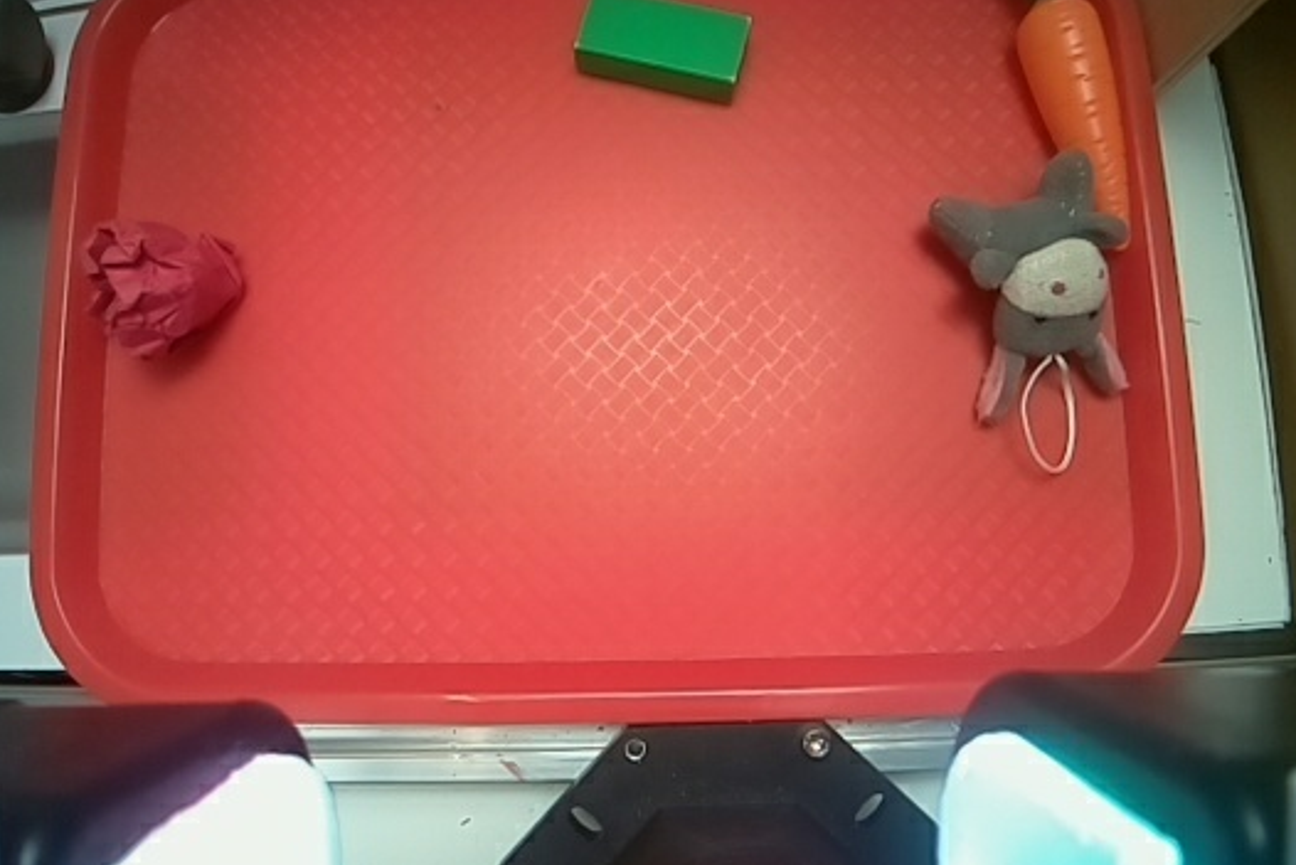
Query: What's the actual width across the paper? [cm]
Result: 5.2cm
Query: Ignore everything else; how wide is the block? [cm]
Result: 3.4cm
Query: What is the maximum extent of the block? [cm]
Result: 6.3cm
